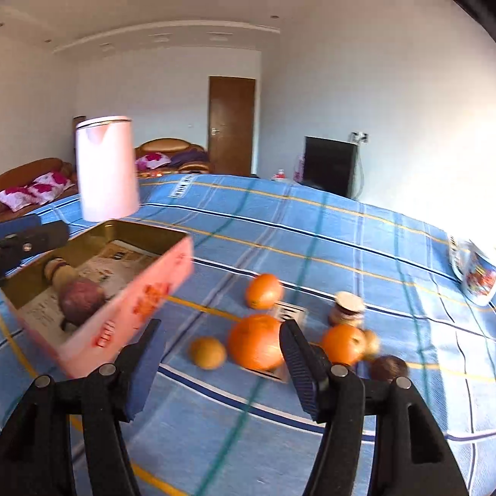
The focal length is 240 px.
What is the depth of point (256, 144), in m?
4.049
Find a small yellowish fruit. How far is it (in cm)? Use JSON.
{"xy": [208, 353], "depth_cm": 16.3}
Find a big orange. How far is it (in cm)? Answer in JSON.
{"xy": [256, 342], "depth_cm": 16.0}
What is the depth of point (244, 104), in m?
3.618
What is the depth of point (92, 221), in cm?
43.4
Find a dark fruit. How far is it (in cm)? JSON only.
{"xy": [388, 368], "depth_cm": 13.7}
